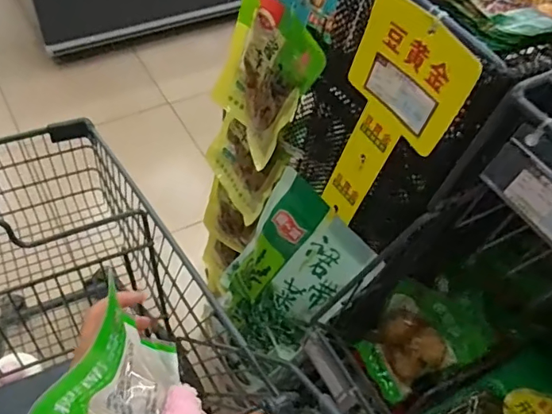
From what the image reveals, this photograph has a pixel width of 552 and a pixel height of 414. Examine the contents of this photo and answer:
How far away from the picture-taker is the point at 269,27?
1.966 ft

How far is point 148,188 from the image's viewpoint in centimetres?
223.3

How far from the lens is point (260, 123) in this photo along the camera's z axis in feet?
2.151

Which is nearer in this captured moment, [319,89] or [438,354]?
[319,89]

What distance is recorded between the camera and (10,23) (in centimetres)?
201.2

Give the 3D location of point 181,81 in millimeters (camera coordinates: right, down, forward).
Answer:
(-420, -541, 2105)

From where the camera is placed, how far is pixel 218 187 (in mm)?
833

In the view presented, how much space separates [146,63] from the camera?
2109 millimetres

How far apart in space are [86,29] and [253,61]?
1697mm

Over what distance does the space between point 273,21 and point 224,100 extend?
0.495ft

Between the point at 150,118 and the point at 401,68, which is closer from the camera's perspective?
the point at 401,68

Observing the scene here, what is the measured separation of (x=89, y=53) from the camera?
2.059 metres

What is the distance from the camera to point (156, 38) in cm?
214.6

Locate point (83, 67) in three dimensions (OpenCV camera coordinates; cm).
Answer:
(-84.0, -60.1, 205.2)

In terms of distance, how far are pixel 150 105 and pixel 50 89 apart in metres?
0.422

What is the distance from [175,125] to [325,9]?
1.718m

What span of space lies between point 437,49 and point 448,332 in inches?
15.06

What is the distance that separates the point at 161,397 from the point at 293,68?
1.366 feet

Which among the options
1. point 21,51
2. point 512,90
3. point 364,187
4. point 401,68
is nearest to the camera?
point 512,90

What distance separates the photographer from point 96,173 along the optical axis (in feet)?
3.458

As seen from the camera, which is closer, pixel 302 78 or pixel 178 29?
pixel 302 78

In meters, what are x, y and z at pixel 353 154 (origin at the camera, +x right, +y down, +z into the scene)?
(0.080, -0.055, 0.539)

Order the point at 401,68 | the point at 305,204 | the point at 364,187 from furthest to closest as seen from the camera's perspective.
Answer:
1. the point at 305,204
2. the point at 364,187
3. the point at 401,68
